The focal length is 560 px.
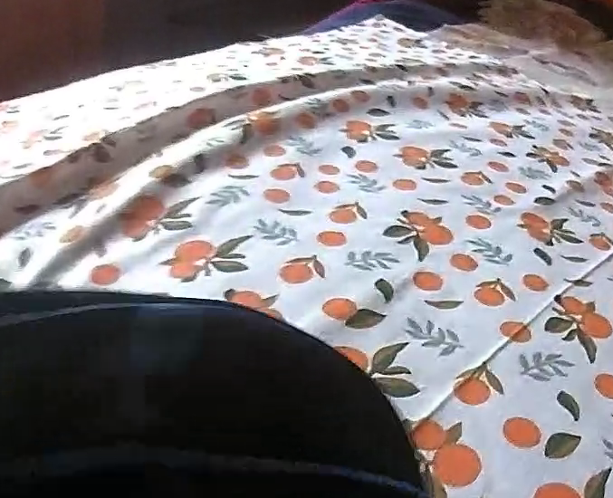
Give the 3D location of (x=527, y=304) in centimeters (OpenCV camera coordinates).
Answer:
(14.7, 3.5, 35.1)

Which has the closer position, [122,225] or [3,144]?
[122,225]

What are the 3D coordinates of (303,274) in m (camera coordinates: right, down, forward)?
(-0.002, 0.016, 0.360)

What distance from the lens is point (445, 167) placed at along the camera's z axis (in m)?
0.505

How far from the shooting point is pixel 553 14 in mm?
1290

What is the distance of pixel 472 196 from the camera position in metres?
0.467

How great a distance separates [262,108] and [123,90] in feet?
0.686

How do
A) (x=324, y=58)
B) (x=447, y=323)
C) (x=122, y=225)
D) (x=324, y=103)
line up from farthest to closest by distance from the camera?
1. (x=324, y=58)
2. (x=324, y=103)
3. (x=122, y=225)
4. (x=447, y=323)

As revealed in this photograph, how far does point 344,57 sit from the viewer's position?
82.4 centimetres

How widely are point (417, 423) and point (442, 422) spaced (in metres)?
0.013

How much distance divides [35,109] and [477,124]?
0.522 metres

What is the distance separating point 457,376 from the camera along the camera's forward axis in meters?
0.294

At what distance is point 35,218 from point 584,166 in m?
0.540

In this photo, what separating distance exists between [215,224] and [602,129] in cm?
55.4

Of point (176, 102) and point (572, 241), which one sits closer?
point (572, 241)

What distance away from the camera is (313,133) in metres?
0.532

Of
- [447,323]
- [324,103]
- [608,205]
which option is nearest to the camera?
[447,323]

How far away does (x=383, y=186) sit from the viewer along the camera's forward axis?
46.6 cm

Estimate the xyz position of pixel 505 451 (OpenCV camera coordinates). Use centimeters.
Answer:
(9.8, 9.9, 25.0)

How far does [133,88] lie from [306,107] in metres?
0.243

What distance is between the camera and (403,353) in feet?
1.010

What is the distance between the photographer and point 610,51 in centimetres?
117.9
